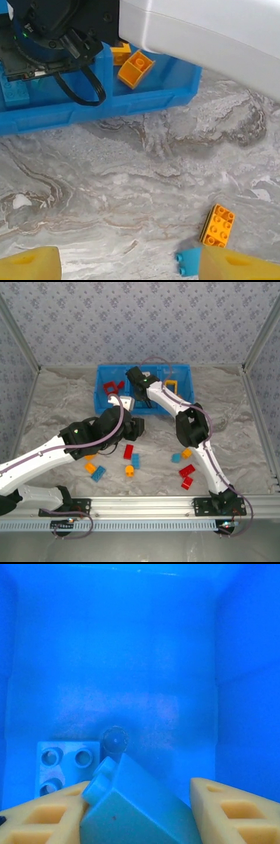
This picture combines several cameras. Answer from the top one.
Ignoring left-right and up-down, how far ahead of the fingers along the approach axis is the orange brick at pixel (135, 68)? 0.386 m
